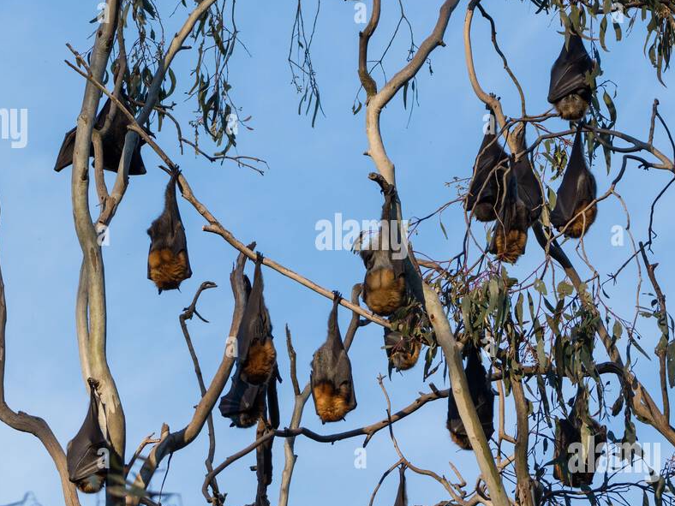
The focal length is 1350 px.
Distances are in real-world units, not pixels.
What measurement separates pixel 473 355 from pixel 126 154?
7.56 feet

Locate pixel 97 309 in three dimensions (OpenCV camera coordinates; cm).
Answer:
(-123, 29, 696)

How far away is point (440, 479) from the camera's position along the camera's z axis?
766 centimetres

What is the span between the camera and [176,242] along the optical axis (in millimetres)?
8436

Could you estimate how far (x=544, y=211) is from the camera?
7373 millimetres

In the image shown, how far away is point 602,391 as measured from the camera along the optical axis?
7579mm

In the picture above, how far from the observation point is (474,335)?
24.3ft

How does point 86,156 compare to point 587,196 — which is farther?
point 587,196

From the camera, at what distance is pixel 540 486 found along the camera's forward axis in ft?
25.8

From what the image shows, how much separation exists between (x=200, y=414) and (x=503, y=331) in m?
1.82

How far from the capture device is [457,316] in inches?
300

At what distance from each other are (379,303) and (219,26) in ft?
9.55

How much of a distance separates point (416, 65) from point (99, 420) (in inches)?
96.2

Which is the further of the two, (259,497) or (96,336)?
(259,497)

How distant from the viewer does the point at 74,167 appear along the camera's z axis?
7274 millimetres

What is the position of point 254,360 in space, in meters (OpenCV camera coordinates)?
(-0.48, 0.62, 7.82)

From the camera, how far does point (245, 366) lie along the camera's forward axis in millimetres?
7840

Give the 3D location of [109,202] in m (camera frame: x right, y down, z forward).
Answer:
(-1.22, -0.27, 7.24)

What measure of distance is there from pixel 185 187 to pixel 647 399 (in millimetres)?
2969

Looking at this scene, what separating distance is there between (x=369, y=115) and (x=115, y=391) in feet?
6.33
